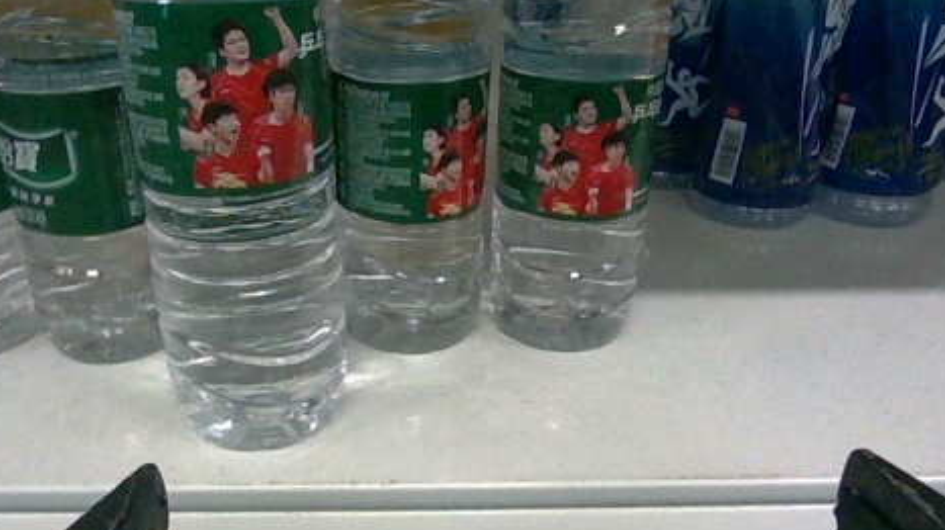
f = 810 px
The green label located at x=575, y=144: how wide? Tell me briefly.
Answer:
Approximately 5.7 centimetres.
